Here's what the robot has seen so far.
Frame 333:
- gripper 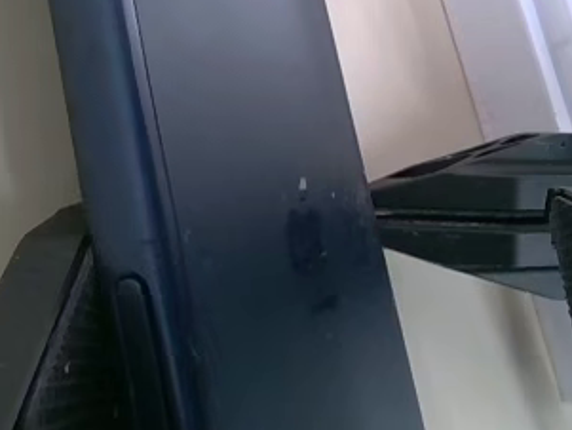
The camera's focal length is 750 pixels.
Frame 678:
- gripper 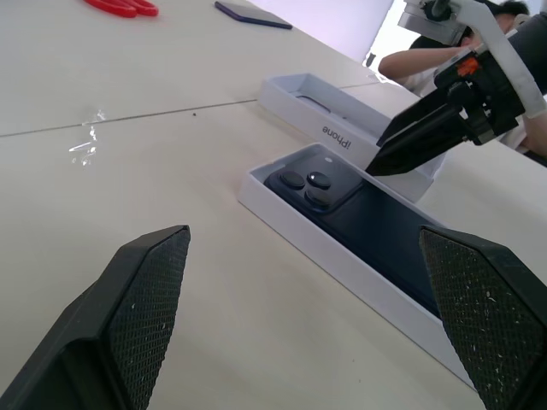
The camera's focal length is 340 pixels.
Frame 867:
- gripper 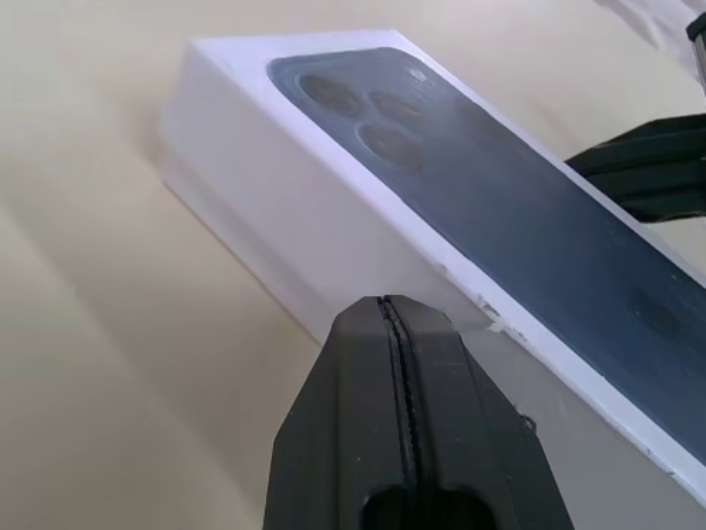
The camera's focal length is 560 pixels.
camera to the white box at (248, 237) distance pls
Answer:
128 mm
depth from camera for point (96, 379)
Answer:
101 mm
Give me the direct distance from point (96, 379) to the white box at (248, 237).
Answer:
45 mm
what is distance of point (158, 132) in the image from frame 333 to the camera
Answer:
82 mm
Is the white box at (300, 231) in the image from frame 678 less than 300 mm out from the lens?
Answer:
Yes
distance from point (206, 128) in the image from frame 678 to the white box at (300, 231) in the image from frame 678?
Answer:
126 mm
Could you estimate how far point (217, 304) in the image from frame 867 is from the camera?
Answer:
123 mm
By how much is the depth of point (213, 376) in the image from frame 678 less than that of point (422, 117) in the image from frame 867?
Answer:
25 mm
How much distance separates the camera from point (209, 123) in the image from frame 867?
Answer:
117 mm
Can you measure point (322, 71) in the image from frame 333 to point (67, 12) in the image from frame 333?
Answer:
67 mm
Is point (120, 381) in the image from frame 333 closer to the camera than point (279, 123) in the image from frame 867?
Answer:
Yes
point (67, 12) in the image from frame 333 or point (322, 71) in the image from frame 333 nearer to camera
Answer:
Point (67, 12) in the image from frame 333
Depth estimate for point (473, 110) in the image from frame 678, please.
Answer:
208 mm
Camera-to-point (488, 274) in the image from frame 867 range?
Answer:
100 mm
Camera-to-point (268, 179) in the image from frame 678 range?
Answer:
192 mm
